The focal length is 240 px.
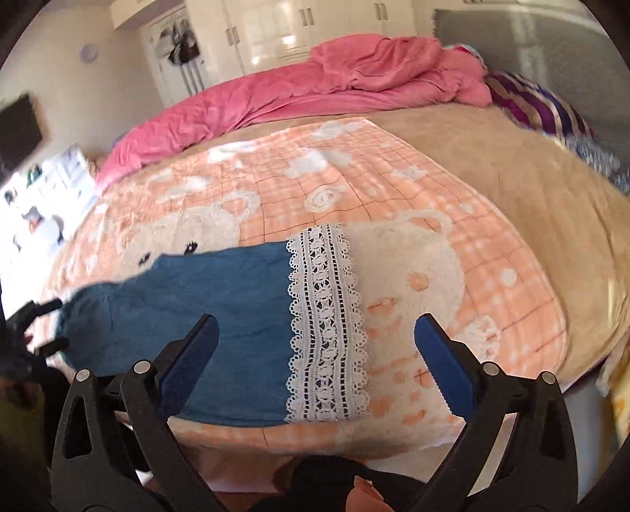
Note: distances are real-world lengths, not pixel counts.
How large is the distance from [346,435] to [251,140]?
0.653 m

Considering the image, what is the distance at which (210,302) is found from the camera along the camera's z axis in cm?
26.5

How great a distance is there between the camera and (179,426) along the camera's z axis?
18.7cm

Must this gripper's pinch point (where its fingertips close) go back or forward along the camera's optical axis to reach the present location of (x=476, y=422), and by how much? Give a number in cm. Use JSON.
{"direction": "back", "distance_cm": 8.9}

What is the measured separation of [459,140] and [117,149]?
4.382 feet

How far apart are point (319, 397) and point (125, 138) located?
125.7 cm

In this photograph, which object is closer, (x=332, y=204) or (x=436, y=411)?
(x=436, y=411)

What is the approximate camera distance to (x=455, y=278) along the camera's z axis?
0.228 m

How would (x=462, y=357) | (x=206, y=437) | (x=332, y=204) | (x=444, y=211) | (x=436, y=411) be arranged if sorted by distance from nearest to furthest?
(x=462, y=357) < (x=436, y=411) < (x=206, y=437) < (x=444, y=211) < (x=332, y=204)

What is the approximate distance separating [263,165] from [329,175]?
0.564ft

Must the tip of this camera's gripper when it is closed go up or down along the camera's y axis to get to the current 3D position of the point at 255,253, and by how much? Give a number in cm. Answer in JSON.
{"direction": "up", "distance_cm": 3.4}

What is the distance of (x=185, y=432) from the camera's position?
18.5cm

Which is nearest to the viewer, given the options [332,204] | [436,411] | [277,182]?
[436,411]

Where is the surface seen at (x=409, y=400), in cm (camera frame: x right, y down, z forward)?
(8.0, 12.7, 16.6)

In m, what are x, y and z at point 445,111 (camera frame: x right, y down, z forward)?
(0.440, -0.467, 0.627)

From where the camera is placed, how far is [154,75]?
219.3cm

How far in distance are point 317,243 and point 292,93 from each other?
0.716 meters

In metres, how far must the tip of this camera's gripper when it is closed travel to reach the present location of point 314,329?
0.090

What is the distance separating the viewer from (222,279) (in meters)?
0.284

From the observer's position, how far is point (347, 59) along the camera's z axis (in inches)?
26.63

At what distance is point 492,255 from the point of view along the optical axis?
0.234 meters

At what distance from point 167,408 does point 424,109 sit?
893 mm

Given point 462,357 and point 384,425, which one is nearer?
point 462,357

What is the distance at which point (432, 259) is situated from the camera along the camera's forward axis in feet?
0.831

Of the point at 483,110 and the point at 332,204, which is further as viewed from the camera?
the point at 483,110

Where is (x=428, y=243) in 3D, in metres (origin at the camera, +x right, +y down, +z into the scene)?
(0.138, -0.009, 0.270)

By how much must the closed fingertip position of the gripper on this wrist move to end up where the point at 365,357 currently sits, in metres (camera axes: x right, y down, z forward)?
(0.042, 0.052, 0.055)
